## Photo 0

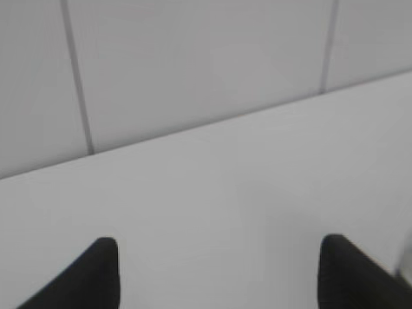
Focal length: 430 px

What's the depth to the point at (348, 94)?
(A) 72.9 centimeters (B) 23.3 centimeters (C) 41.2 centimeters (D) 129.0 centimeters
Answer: (A) 72.9 centimeters
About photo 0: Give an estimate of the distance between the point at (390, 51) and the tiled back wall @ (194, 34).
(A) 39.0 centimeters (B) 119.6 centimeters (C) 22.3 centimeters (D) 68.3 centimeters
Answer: (A) 39.0 centimeters
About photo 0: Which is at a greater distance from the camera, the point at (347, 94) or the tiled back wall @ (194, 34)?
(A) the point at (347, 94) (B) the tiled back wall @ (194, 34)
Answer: (A) the point at (347, 94)
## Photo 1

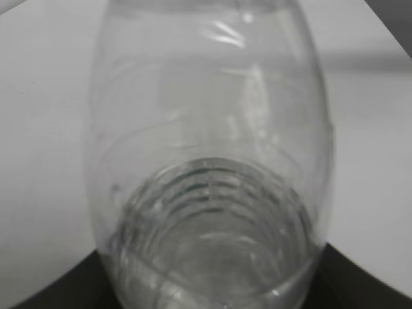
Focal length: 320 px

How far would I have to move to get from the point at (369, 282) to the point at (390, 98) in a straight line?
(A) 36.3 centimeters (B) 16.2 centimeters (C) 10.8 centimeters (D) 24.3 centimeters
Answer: (D) 24.3 centimeters
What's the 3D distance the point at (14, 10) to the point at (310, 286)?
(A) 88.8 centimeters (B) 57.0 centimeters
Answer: (B) 57.0 centimeters
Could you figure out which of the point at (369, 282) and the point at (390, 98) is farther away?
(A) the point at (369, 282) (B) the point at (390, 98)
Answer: (B) the point at (390, 98)
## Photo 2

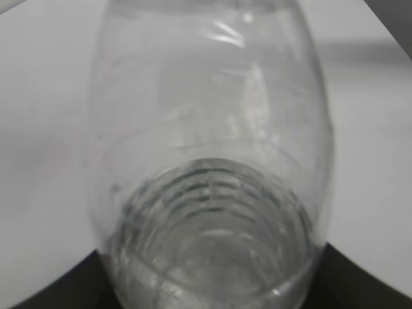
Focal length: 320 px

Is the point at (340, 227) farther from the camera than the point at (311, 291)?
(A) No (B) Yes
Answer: (B) Yes
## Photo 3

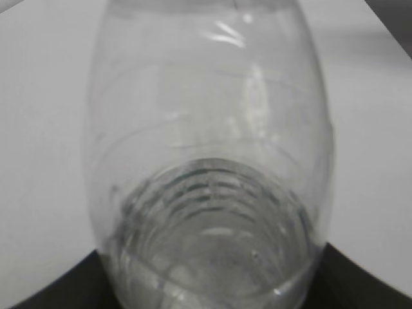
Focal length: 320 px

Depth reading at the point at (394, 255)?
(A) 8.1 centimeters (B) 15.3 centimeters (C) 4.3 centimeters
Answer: (B) 15.3 centimeters
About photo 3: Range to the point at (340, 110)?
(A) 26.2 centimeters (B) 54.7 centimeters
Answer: (A) 26.2 centimeters
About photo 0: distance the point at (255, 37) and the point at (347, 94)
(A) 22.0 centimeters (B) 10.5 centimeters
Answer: (A) 22.0 centimeters
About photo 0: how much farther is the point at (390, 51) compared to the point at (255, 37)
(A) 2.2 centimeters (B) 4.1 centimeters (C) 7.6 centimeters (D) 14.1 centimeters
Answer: (D) 14.1 centimeters
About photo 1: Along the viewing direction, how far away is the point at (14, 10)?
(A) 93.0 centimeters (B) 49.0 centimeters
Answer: (B) 49.0 centimeters
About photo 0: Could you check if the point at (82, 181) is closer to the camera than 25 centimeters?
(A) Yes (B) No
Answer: (B) No
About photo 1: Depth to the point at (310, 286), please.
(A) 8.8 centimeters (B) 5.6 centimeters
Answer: (A) 8.8 centimeters
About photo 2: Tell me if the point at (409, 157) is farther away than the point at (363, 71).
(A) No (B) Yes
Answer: (A) No
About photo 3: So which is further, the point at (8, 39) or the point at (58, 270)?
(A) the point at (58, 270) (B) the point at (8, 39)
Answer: (B) the point at (8, 39)
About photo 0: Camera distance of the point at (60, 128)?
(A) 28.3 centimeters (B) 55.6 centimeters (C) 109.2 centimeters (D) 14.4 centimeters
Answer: (B) 55.6 centimeters
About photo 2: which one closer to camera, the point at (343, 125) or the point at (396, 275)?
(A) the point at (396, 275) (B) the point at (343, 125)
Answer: (A) the point at (396, 275)
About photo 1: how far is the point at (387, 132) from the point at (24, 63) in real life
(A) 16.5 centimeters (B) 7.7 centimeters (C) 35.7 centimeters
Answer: (C) 35.7 centimeters
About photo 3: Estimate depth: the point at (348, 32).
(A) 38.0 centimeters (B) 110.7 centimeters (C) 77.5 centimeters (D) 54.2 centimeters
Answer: (A) 38.0 centimeters
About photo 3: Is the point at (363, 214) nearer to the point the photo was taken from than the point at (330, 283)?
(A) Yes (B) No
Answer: (B) No
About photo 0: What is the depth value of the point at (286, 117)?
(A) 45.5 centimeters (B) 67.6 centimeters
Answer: (B) 67.6 centimeters
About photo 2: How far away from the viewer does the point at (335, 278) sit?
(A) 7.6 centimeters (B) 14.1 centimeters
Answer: (A) 7.6 centimeters
